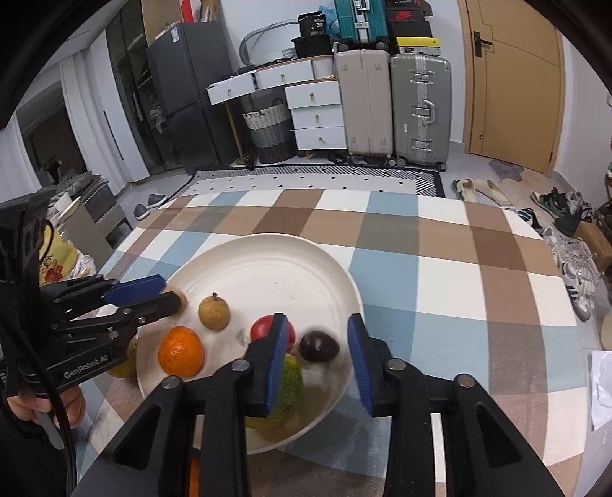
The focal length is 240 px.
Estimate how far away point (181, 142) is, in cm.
166.9
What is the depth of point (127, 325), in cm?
11.5
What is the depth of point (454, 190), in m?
1.078
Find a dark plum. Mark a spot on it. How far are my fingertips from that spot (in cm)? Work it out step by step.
Where the fingertips would meet: at (319, 329), depth ≈ 12.9 cm
Dark plum: at (318, 347), depth ≈ 14.2 cm
Ahead = object depth - fingertip depth = 14.2 - 12.9 = 1.3 cm
Right of the fingertips ≈ 0.0 cm
Down from the fingertips ≈ 1.6 cm
Total distance = √(ahead² + right² + down²) = √(1.3² + 0.0² + 1.6²) = 2.1 cm
